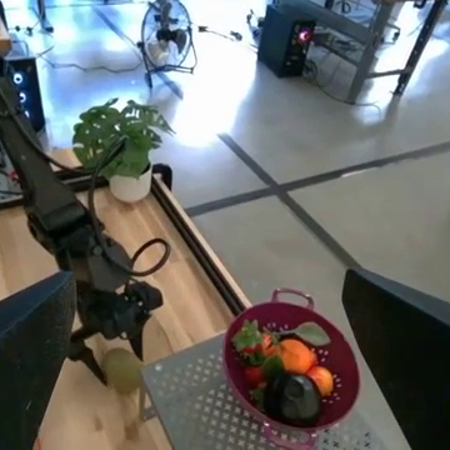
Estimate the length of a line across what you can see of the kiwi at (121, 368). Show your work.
Real size ≈ 6.4 cm
Endpoints: (121, 349), (121, 393)
Apparent size = 393 - 349 = 44 px
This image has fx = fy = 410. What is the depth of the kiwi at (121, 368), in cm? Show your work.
Depth = focal length * real size / apparent size = 410 * 6.4 / 44 = 59.6 cm
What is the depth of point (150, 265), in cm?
79.8
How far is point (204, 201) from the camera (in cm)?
229.8
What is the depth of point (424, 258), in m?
2.104
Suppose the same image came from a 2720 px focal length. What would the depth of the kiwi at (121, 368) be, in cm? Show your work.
Depth = focal length * real size / apparent size = 2720 * 6.4 / 44 = 395.6 cm
